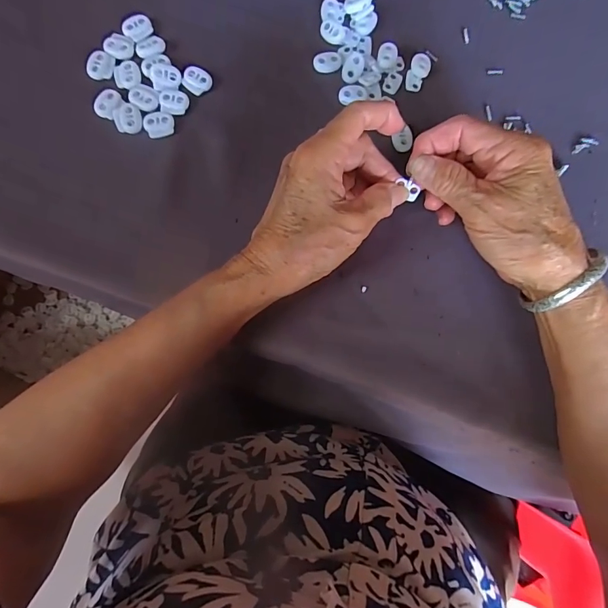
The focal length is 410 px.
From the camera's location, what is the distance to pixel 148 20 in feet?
1.05

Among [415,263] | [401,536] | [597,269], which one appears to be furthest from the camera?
[415,263]

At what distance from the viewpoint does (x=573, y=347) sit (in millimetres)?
251

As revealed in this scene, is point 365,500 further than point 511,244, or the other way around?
point 365,500

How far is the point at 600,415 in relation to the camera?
0.813 ft

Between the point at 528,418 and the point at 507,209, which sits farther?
the point at 528,418

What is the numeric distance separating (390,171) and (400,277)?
0.250ft

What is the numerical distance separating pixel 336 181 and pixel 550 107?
8.83 inches

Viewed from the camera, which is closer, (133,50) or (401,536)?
(401,536)

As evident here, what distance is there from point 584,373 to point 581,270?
6.5 cm

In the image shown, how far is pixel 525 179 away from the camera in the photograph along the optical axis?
235 mm

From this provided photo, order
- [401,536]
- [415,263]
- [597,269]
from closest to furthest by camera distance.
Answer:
1. [597,269]
2. [401,536]
3. [415,263]

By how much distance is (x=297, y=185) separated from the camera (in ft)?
0.77

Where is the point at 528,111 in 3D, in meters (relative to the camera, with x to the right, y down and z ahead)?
(0.184, -0.158, 0.332)

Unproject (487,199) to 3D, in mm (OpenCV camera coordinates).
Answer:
(110, -63, 243)

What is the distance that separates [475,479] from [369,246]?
223 mm

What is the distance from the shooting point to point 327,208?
238 millimetres

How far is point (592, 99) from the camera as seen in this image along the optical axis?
0.33 metres

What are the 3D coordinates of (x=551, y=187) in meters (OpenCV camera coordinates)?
(0.144, -0.068, 0.235)

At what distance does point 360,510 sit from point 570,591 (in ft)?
0.65

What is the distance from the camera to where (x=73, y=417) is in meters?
0.23

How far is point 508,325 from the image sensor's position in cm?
29.3

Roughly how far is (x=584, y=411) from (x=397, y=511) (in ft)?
0.45
